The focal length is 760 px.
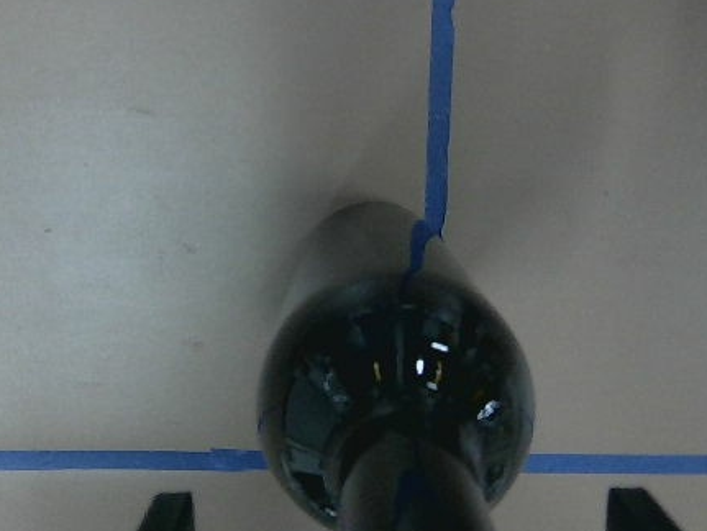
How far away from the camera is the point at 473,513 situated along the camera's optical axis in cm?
14.0

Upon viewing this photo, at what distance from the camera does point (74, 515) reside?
1.225 feet

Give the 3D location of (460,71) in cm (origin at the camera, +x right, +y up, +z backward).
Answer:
(4.6, 8.4, -32.5)

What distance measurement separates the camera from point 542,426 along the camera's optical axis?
0.365 m

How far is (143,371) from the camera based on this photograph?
1.169ft

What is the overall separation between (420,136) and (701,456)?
0.673 feet

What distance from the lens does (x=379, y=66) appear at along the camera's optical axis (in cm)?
32.5

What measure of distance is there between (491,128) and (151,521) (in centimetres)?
24.1

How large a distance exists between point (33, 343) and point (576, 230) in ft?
0.837

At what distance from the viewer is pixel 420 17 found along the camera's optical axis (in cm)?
32.0

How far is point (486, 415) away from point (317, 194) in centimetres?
17.6

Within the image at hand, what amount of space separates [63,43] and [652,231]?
0.893 feet

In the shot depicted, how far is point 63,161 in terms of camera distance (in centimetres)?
33.3

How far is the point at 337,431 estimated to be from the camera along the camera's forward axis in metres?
0.179

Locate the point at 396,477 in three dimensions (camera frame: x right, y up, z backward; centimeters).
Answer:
(0.8, -4.1, -15.0)

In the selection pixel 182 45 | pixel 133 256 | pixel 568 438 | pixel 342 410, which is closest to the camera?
pixel 342 410

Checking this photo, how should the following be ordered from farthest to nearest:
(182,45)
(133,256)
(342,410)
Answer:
(133,256), (182,45), (342,410)

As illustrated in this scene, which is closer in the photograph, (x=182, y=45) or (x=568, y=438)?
(x=182, y=45)

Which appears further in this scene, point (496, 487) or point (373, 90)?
point (373, 90)

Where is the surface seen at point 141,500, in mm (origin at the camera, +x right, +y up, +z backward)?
(-103, -115, -372)

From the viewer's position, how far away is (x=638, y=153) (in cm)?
33.5

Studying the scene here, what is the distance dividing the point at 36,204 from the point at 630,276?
0.270 meters

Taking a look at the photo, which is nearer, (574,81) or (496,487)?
(496,487)
